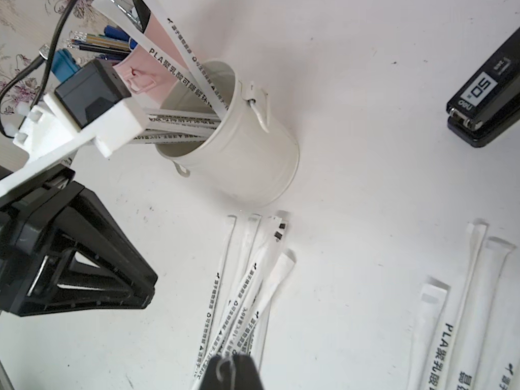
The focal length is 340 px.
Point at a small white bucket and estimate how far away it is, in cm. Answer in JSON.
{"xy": [246, 159], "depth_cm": 29.6}
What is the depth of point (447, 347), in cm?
22.3
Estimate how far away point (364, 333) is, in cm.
25.7
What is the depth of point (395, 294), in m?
0.26
